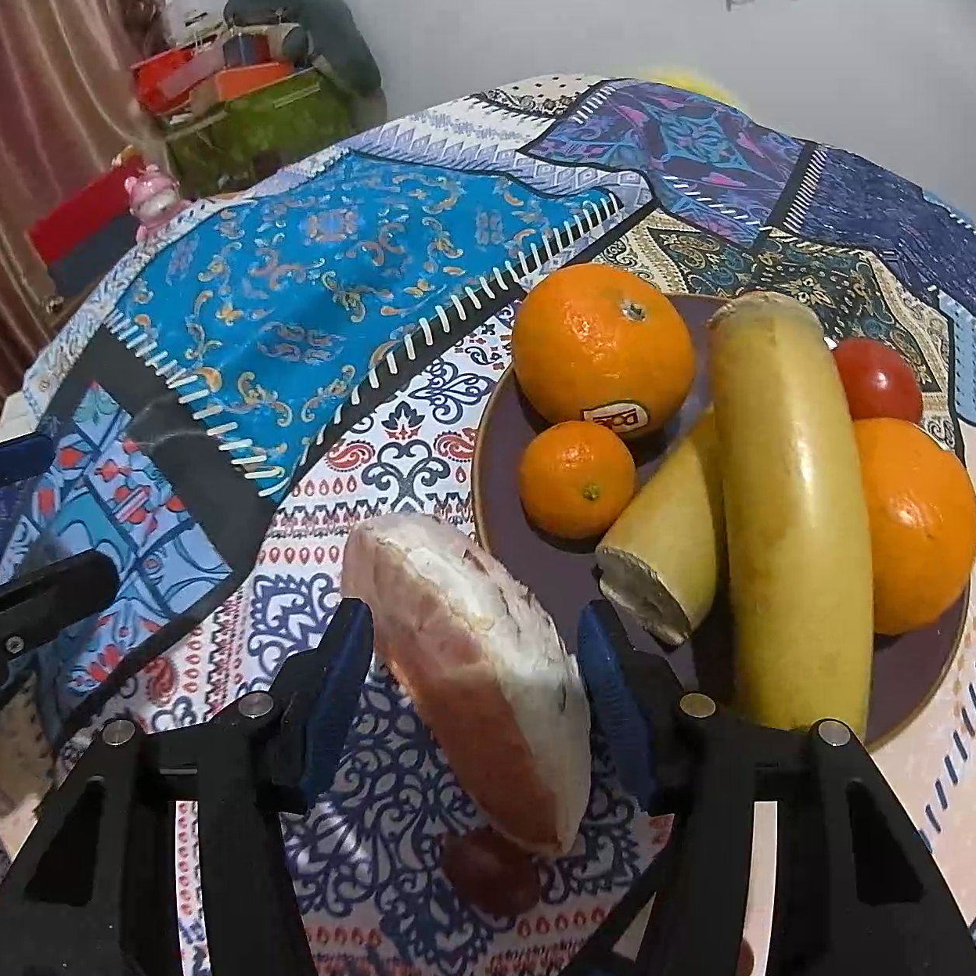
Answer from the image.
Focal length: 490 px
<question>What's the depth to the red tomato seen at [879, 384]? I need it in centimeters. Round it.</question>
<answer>12 centimeters</answer>
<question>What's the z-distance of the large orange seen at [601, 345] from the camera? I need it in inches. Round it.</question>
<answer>5 inches</answer>
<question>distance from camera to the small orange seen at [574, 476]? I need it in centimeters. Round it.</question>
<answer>13 centimeters</answer>
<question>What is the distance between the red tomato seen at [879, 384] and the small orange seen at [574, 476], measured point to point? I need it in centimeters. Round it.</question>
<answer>12 centimeters</answer>
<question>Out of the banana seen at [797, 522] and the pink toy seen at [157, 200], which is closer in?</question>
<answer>the banana</answer>
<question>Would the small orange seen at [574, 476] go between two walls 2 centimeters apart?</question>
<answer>no</answer>
